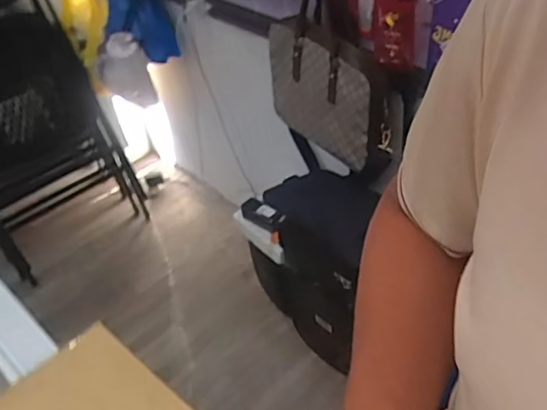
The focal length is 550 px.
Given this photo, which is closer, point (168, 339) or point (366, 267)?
point (366, 267)

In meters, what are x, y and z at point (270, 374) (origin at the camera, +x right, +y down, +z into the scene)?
(-0.006, 0.486, 1.590)

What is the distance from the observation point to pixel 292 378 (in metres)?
1.578

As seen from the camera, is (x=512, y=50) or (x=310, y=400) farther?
(x=310, y=400)

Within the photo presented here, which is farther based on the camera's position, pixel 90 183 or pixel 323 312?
pixel 90 183

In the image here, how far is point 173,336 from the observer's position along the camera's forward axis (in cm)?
168.7

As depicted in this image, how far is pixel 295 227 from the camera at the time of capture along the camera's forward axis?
1376 millimetres

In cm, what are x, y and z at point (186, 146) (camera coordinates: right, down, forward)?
(-27.4, -18.6, 181.7)

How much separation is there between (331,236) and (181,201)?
97.4 cm

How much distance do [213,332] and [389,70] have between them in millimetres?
977

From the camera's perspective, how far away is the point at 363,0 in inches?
43.51

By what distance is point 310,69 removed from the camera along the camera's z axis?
4.051 feet

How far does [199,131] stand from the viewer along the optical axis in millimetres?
1794

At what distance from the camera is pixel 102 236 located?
2.069 m

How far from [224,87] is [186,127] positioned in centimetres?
18.9

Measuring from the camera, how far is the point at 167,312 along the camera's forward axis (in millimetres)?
1758

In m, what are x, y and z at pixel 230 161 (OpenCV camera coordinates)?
(-0.132, -0.137, 1.772)

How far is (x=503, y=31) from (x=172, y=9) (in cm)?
150.1

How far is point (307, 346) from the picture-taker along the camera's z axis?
65.14 inches

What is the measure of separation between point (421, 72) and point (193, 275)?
1102 mm

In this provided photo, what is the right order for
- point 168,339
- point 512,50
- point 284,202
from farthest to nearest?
point 168,339, point 284,202, point 512,50

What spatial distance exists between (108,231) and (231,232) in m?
0.463

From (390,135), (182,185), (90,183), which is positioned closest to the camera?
(390,135)
